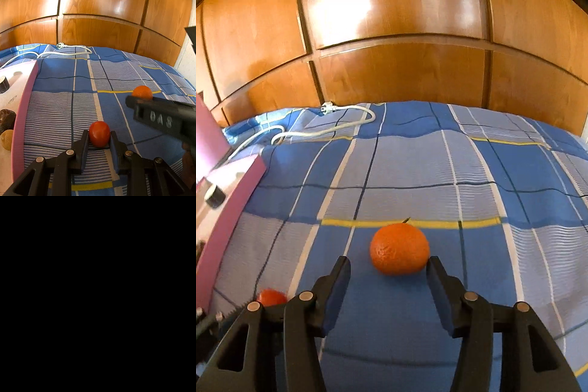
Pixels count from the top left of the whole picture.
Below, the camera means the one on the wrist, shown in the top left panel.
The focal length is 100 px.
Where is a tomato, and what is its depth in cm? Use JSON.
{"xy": [99, 134], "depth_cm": 10.4}
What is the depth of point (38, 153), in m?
0.090
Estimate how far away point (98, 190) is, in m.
0.074
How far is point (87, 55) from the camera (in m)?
0.291
